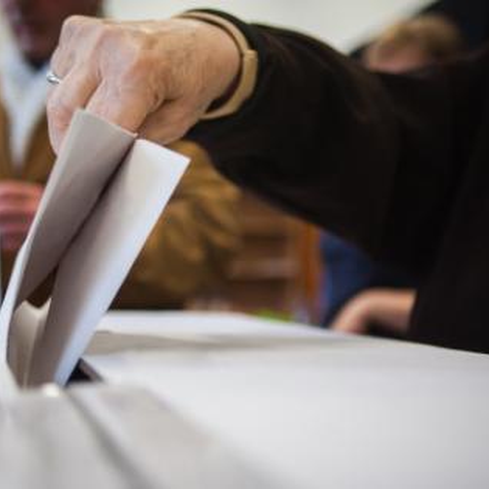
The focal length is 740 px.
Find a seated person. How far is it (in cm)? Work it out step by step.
Pixel: (348, 264)
Opposite edges: (354, 332), (419, 16)
Apparent span = sqrt((419 - 354)^2 + (332 - 16)^2) = 323 px
Actual span ≈ 60.3 cm
Depth = focal length * actual span / apparent span = 740 * 60.3 / 323 = 138.1 cm
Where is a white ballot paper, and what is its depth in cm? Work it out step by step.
Pixel: (83, 244)
Opposite edges: (20, 384), (132, 135)
Apparent span = sqrt((132 - 20)^2 + (384 - 135)^2) = 273 px
Actual span ≈ 16.2 cm
Depth = focal length * actual span / apparent span = 740 * 16.2 / 273 = 43.9 cm
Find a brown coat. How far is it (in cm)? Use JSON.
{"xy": [163, 253], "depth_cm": 101.1}
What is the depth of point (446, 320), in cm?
66.1
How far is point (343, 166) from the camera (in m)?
0.67
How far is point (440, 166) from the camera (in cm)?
74.5
